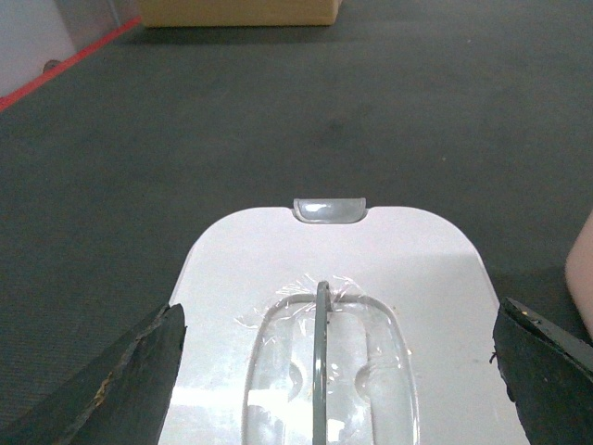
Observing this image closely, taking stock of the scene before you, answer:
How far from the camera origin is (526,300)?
0.28 metres

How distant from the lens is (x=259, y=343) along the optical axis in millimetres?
248

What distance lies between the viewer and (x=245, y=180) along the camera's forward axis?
1.385ft

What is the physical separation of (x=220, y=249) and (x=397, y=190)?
0.21m

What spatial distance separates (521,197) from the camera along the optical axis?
0.37 metres

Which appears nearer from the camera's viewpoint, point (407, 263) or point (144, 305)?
point (407, 263)

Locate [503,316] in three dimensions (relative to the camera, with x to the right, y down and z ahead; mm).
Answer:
(51, 22, 96)

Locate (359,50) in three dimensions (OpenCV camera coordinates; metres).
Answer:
(0.109, -0.362, 0.747)

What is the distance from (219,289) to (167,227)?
0.15m

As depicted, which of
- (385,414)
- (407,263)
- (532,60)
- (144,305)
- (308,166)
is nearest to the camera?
(385,414)

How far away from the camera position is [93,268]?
1.080ft

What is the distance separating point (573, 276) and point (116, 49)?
36.59 inches

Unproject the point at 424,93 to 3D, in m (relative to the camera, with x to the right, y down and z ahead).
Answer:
(0.184, -0.213, 0.576)

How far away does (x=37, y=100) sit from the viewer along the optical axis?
0.63m

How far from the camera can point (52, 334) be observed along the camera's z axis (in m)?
0.28

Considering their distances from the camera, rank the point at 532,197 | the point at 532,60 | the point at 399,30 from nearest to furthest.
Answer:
the point at 532,197 → the point at 532,60 → the point at 399,30

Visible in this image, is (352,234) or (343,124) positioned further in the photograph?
(343,124)

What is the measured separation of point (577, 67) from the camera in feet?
2.05

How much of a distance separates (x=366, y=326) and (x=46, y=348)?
232mm

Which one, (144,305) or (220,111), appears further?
(220,111)

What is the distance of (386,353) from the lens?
0.24 m

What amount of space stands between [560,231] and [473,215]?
0.07 meters

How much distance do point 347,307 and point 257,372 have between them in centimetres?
7.2
